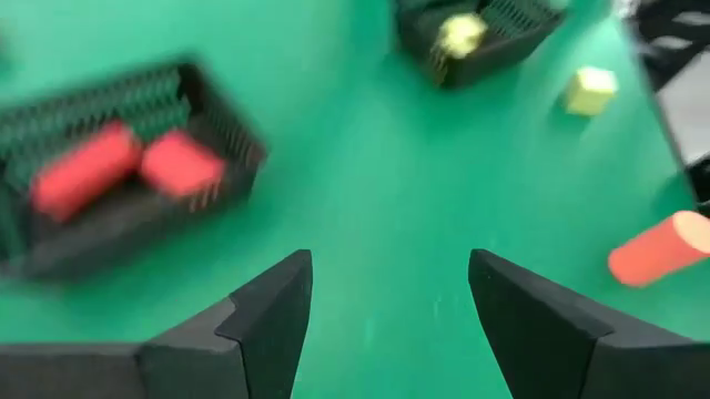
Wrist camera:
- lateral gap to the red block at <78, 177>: Left by 8 in.
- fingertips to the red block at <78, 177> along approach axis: 5 in.
